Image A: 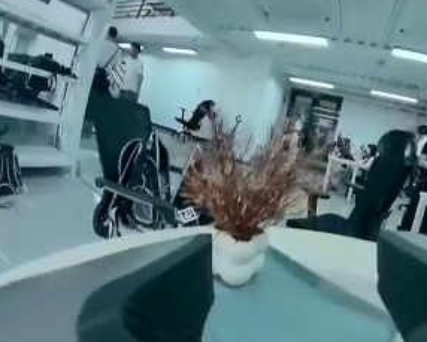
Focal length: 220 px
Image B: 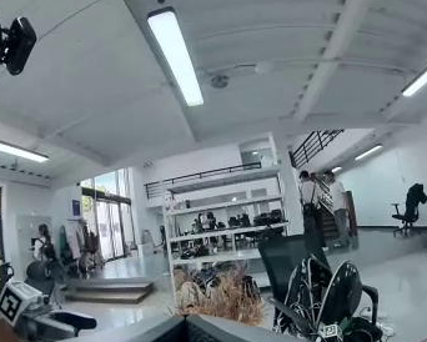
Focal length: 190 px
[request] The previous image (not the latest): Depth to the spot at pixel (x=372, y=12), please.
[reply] 1.96 meters.
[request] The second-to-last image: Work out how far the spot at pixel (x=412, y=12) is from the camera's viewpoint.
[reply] 1.55 meters.
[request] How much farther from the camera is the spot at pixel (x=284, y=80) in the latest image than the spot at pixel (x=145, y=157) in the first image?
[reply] 1.56 meters.
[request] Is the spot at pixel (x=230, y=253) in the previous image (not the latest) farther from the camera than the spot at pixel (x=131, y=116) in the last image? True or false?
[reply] False.
